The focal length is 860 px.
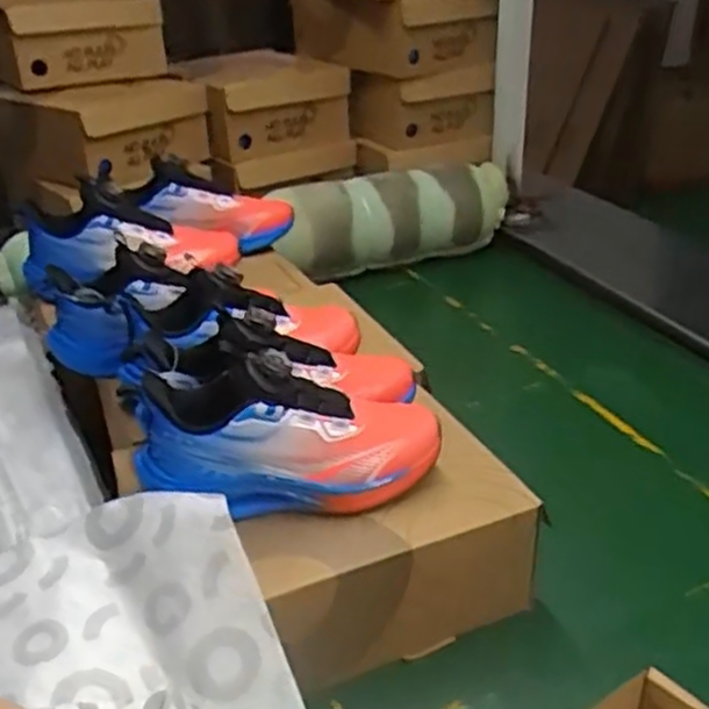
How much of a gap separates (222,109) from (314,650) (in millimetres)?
959

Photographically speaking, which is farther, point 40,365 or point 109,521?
point 40,365

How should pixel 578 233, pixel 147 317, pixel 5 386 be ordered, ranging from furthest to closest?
pixel 578 233 → pixel 5 386 → pixel 147 317

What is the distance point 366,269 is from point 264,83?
0.355 meters

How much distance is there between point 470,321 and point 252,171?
0.448 meters

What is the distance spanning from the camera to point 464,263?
4.522 feet

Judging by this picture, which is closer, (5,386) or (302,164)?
(5,386)

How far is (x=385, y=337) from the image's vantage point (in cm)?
94.5

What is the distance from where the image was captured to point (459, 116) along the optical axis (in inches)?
58.33

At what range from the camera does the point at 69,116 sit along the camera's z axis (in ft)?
4.078

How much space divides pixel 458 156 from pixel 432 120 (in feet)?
0.244

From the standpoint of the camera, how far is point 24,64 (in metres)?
1.329

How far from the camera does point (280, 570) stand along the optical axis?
619 millimetres

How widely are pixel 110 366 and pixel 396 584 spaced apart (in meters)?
0.382

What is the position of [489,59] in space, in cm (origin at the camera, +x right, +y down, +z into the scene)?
(22.4, -48.1, 145.3)

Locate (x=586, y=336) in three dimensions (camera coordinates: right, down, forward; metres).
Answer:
(0.311, -0.023, 1.143)

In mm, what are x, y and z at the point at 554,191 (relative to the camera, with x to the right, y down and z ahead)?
(368, -296, 1588)

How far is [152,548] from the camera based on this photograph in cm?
61.1

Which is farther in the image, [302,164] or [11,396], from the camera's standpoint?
[302,164]

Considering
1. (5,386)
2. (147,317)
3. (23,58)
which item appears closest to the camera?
(147,317)

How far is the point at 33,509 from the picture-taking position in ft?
2.384

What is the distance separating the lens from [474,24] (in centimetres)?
141.0

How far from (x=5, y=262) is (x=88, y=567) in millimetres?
669
